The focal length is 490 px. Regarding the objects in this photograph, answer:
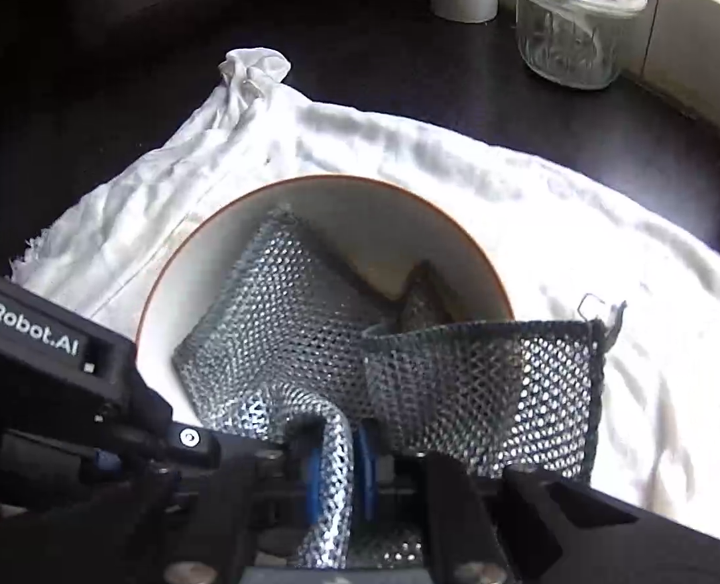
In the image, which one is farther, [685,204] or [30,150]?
[30,150]

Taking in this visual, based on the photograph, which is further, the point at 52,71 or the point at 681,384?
the point at 52,71

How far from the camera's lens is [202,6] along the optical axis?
403 mm

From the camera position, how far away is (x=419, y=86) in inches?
13.70

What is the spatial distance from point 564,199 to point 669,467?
0.156 m

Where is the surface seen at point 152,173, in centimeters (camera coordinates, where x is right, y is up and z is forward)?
(-13.2, 7.7, 29.2)

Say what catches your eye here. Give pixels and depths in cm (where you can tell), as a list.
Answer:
- silver mesh scrubbing cloth [311, 336]
- glass jar [570, 25]
- bowl [219, 257]
- dark counter [404, 65]: 36.9 cm

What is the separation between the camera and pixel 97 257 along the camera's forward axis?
0.826 feet

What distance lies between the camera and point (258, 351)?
0.138 meters

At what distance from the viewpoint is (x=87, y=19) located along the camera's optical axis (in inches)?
13.69

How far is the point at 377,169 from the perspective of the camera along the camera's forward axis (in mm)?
286

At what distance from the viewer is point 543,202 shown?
26.0 cm

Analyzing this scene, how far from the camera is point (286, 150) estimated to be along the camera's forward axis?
1.002 ft

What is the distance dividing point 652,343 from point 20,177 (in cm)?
44.9

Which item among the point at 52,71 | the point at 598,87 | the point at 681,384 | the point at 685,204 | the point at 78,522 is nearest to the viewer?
the point at 78,522

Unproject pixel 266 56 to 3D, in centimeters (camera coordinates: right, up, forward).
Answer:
(-7.5, 19.7, 37.5)

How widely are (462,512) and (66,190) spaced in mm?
346

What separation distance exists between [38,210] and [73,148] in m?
0.071
